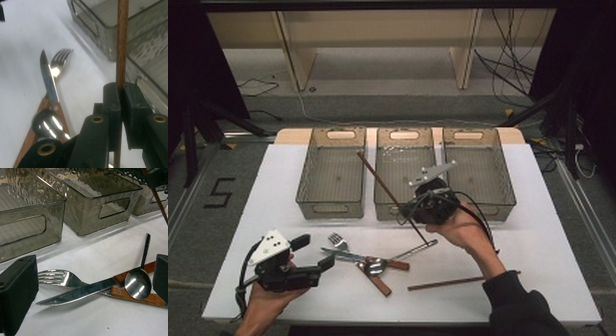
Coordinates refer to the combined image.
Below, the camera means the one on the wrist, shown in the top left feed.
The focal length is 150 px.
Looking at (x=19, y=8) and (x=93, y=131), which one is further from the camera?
(x=19, y=8)

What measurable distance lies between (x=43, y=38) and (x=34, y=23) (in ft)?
0.174

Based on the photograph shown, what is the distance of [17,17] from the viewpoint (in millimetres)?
364

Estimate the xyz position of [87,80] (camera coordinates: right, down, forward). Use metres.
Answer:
(0.007, -0.006, 0.252)

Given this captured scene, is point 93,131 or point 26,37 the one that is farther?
point 26,37

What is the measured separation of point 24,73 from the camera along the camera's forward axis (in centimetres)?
28.5

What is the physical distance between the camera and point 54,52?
0.294 m

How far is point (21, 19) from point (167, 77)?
32.7 cm

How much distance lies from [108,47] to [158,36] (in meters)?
0.072

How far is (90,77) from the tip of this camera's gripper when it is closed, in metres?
0.145

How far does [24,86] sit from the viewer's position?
27.2 centimetres

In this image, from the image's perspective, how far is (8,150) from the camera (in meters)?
0.226

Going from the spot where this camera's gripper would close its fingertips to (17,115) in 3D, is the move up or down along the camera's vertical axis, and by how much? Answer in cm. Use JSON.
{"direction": "down", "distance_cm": 4.1}

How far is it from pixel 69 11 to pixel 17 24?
0.116 meters

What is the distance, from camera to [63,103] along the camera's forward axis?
0.793ft

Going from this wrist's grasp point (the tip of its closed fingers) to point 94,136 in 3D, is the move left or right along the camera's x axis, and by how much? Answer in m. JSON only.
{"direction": "left", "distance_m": 0.021}

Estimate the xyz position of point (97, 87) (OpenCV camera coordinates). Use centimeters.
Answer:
(2.1, 0.5, 24.2)

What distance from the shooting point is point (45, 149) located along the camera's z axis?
0.060 metres

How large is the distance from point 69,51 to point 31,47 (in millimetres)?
83

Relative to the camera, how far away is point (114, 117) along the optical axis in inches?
2.66

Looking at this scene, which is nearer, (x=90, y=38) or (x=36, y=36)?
(x=90, y=38)

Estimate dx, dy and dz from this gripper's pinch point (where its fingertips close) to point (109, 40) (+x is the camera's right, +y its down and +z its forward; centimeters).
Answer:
(1.1, -6.8, 10.1)

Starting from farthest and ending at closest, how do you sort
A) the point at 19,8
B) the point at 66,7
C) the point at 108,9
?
the point at 19,8 > the point at 66,7 > the point at 108,9

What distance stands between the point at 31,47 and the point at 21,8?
129 mm

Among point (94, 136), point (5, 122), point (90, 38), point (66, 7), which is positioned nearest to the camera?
point (94, 136)

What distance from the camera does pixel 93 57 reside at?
0.887ft

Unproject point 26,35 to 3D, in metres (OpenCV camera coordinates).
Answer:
(-0.115, -0.100, 0.330)
